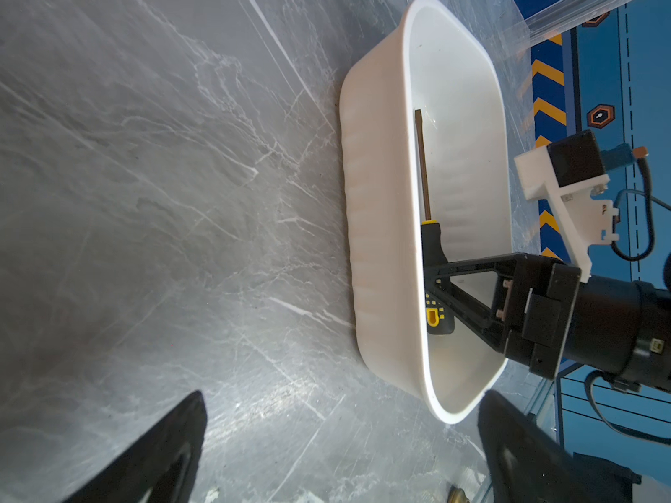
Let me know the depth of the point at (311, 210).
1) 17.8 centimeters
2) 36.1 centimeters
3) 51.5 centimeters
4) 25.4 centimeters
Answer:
1
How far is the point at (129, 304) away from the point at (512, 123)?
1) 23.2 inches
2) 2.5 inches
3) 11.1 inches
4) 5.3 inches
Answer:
1
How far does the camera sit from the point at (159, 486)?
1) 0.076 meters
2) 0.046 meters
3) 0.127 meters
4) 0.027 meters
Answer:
1
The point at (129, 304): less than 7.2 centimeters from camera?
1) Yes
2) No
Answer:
2
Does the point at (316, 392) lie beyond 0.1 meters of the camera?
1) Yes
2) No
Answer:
1
